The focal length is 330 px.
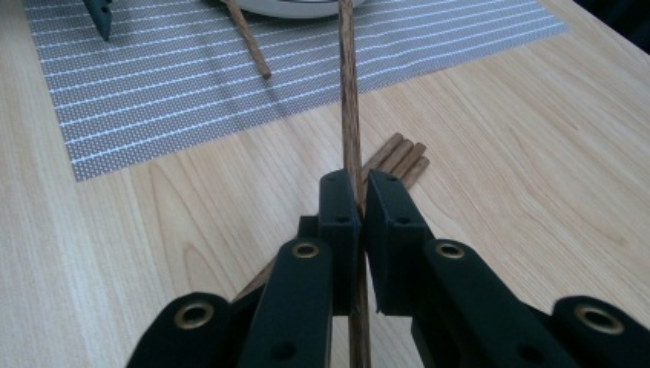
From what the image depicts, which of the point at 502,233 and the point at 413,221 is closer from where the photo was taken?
the point at 413,221

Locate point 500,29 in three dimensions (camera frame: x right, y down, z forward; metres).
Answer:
(0.165, -0.144, 0.311)

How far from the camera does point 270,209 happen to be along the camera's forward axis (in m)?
0.169

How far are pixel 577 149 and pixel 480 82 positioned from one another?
85 mm

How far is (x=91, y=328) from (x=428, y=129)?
207 mm

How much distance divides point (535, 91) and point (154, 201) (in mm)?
289

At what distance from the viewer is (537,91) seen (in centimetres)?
27.0

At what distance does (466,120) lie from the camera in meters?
0.235

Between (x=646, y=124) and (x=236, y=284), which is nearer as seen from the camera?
(x=236, y=284)

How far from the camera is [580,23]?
13.87 inches

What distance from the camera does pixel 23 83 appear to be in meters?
0.180

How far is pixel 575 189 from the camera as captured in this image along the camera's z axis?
8.63 inches

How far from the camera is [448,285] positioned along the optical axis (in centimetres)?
6.1

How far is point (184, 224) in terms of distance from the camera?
0.514 ft

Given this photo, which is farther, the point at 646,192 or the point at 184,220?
the point at 646,192

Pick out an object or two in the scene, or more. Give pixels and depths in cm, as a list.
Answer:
- placemat (192, 92): 19.9 cm

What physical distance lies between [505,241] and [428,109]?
100 mm

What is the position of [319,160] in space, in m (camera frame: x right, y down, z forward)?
(-0.003, -0.013, 0.191)
